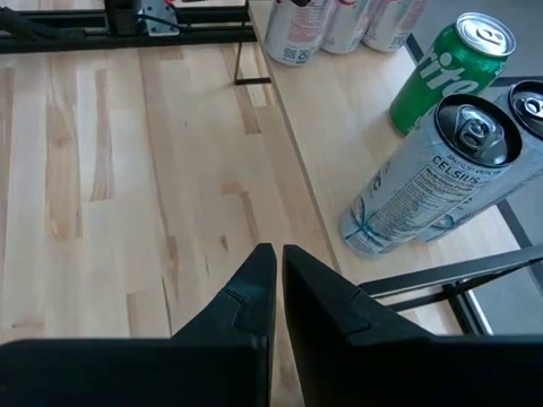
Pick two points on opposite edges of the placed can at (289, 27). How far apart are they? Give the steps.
Actual size ≈ 6.4 cm
Opposite edges: (268, 22), (323, 35)
Apparent size = √((323 - 268)² + (35 - 22)²) = 57 px
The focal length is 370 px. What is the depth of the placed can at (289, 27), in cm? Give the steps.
Distance = focal length × actual size / apparent size = 370 × 6.4 / 57 = 41.5 cm
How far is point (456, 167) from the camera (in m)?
0.212
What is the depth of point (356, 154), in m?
0.391
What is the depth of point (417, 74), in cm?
36.1
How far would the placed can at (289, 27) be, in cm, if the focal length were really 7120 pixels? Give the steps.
Distance = focal length × actual size / apparent size = 7120 × 6.4 / 57 = 799.4 cm
